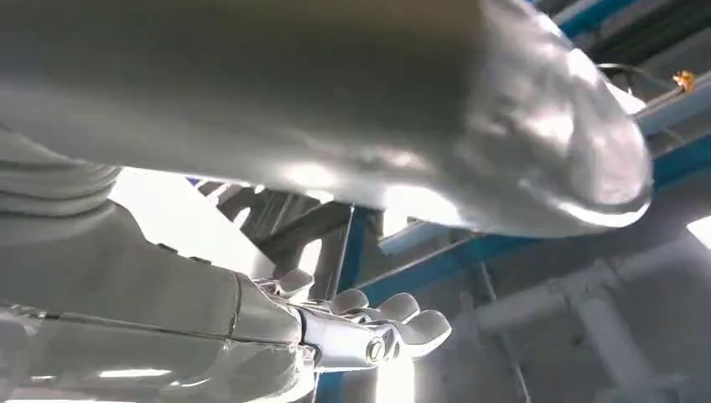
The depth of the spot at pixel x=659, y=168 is 5.8 ft.
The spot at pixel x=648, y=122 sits 6.6 ft from the camera.
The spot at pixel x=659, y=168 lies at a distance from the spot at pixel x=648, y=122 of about 1.3 ft.
